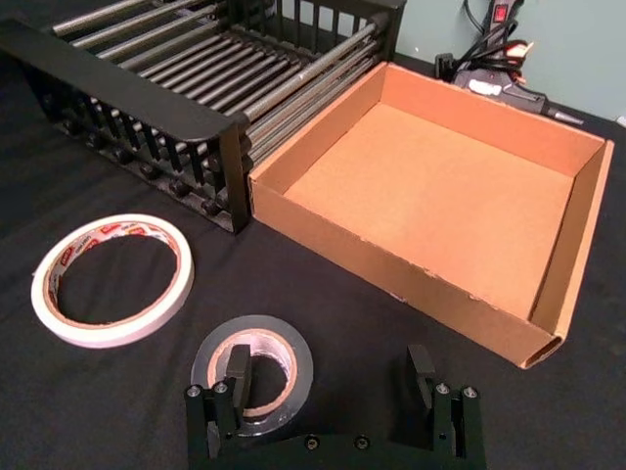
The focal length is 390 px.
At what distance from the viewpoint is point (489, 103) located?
32.6cm

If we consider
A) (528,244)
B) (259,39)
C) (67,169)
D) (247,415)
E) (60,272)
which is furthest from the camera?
(259,39)

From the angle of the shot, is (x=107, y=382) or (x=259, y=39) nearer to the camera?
(x=107, y=382)

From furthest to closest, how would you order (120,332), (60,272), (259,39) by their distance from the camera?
(259,39) → (60,272) → (120,332)

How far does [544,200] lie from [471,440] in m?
0.231

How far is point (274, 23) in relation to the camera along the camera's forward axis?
1.385 feet

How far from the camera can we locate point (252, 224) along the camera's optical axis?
27.7 cm

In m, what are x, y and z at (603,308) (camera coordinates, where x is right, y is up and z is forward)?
(0.184, -0.044, 0.244)

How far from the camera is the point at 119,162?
301 mm

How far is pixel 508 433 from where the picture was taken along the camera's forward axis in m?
0.194

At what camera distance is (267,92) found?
372 millimetres

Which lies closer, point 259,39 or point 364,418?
point 364,418

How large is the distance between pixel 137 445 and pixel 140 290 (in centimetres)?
9.0

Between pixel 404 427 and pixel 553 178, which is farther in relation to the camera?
pixel 553 178

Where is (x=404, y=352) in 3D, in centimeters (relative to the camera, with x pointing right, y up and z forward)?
(5.1, -6.4, 22.0)

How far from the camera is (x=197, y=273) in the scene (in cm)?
24.9

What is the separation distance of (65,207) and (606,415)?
36.7 centimetres

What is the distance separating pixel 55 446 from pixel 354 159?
270 millimetres

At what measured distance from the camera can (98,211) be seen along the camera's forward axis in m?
0.280

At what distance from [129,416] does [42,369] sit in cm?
5.8

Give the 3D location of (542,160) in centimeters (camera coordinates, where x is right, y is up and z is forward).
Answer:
(19.5, 6.9, 32.9)

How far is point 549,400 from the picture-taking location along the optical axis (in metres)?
0.206

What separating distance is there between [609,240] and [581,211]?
0.047 m
